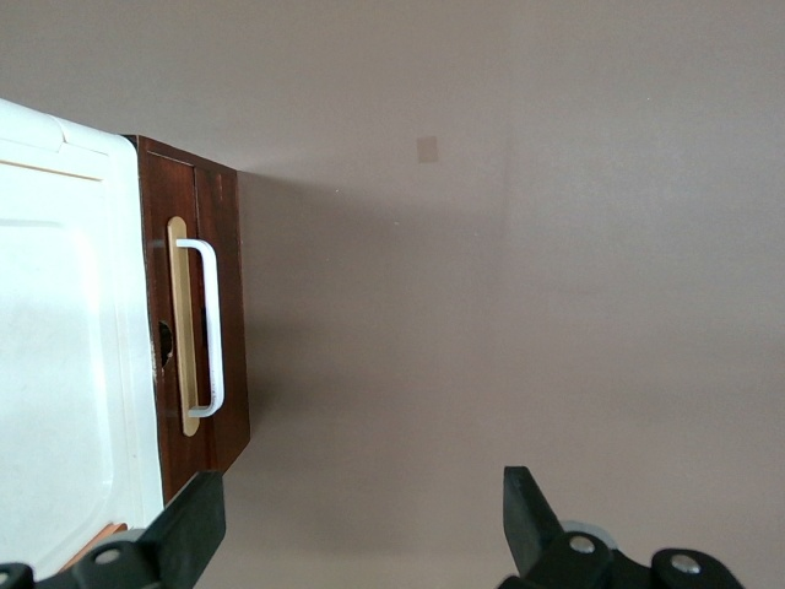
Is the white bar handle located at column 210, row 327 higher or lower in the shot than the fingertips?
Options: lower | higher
higher
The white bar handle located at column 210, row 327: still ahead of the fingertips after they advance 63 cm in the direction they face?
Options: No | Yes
No
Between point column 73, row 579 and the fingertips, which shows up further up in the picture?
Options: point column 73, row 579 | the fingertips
the fingertips
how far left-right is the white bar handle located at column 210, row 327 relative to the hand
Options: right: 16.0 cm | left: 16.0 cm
left: 16.0 cm
